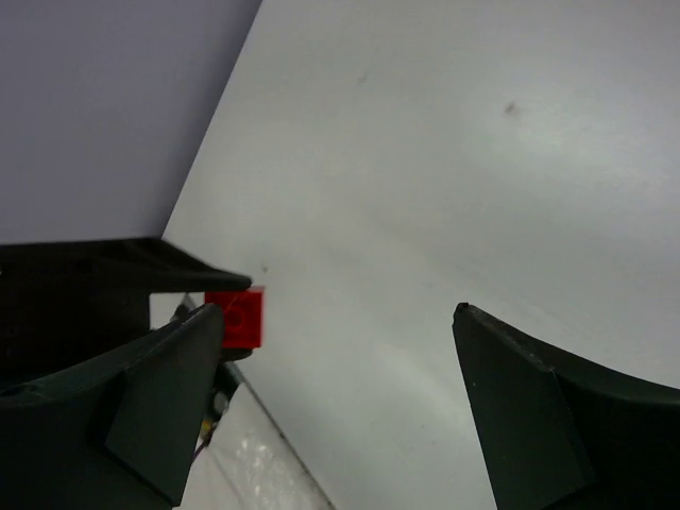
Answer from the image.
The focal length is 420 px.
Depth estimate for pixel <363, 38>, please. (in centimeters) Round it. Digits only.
51
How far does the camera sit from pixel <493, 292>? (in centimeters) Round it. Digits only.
37
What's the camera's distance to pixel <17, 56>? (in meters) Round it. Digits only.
0.55
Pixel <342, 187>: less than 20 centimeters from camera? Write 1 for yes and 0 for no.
0
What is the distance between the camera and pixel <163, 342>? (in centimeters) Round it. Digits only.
10
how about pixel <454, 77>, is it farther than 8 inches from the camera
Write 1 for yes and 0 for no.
1
